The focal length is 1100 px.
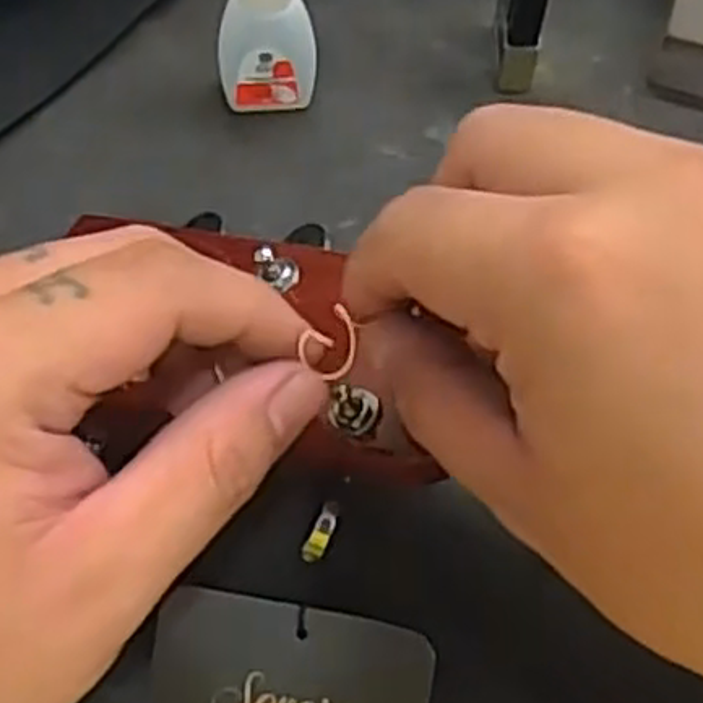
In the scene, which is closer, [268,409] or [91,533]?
[91,533]

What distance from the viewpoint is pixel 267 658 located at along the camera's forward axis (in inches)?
11.81

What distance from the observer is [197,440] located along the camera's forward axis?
23.2 cm

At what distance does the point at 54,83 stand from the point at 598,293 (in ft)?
0.92

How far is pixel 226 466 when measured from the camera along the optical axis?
0.23m

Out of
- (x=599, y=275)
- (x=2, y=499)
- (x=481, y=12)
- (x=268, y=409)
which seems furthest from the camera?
(x=481, y=12)

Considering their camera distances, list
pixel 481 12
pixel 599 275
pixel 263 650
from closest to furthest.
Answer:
pixel 599 275 → pixel 263 650 → pixel 481 12

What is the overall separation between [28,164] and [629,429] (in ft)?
0.89

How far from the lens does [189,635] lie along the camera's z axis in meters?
0.30

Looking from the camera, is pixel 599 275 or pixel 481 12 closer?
pixel 599 275

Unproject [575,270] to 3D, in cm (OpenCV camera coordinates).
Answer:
(3.8, -1.4, 18.5)

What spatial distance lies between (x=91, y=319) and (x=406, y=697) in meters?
0.14

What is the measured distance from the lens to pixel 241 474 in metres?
0.24

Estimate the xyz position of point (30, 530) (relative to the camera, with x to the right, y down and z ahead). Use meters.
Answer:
(-0.061, 0.034, 0.209)

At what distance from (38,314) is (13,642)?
64 millimetres

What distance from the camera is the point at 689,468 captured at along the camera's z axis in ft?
0.60

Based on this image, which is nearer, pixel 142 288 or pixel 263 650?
pixel 142 288

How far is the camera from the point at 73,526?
215 mm

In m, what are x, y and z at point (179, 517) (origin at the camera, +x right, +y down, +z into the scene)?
(-0.035, 0.034, 0.228)

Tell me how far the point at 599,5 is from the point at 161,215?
194 mm

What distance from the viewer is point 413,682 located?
0.29 m

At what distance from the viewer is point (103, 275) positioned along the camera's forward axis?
21.9cm

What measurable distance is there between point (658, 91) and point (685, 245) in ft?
0.82
